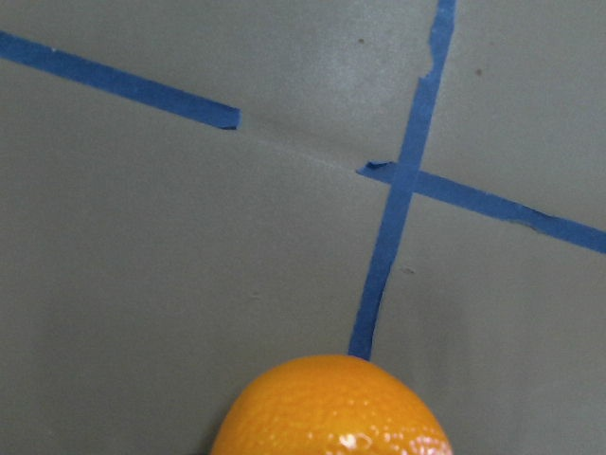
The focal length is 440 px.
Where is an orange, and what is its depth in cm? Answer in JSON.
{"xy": [318, 405], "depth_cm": 12.2}
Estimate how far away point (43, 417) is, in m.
0.150
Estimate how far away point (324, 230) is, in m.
0.174
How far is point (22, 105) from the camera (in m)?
0.161
